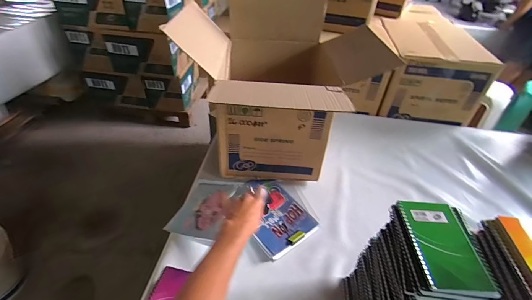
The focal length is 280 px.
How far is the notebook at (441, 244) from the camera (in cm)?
38.1
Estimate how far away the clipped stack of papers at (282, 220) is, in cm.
73.6
